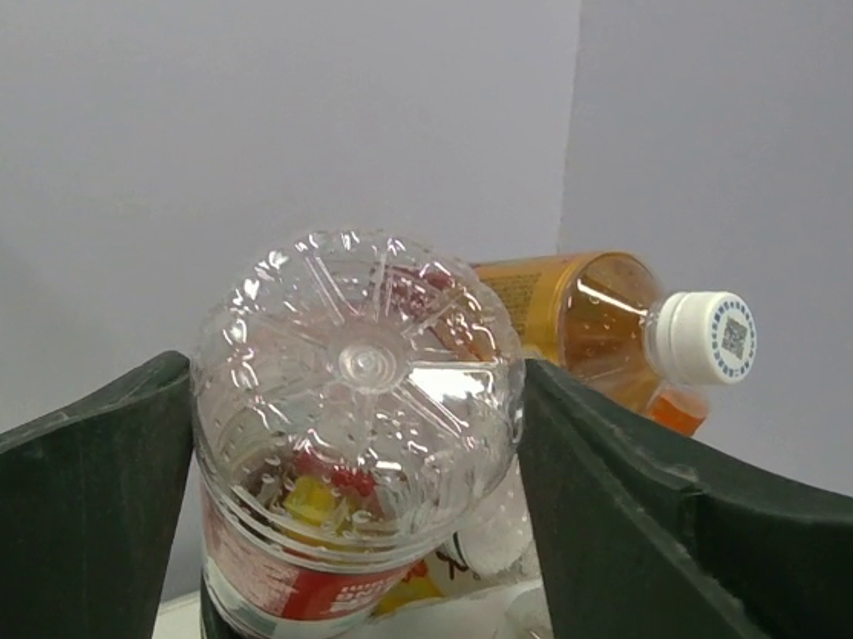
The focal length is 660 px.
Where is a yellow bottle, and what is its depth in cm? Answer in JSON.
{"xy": [647, 340], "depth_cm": 22.5}
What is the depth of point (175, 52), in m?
0.446
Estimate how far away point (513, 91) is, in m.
0.581
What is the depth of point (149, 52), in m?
0.439
